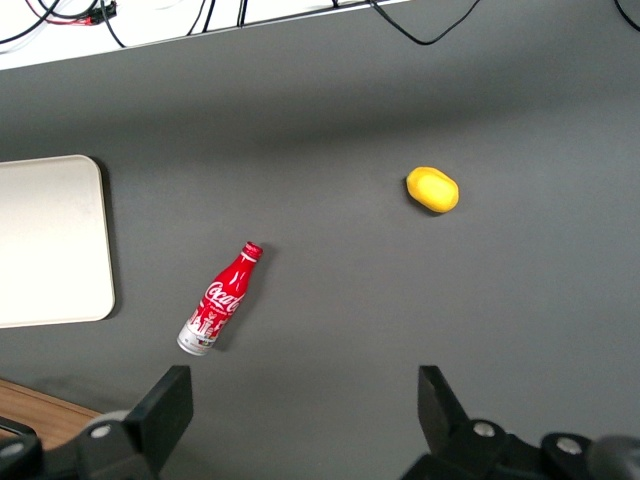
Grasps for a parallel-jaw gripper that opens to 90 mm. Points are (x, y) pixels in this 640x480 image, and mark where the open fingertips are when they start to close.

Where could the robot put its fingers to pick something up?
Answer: [[206, 283], [244, 309]]

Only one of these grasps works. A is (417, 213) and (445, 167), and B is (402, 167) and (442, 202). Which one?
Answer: A

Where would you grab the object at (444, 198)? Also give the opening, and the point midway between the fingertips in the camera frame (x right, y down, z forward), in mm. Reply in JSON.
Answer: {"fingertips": [[416, 209], [444, 170]], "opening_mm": 72, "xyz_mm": [161, -77, 586]}

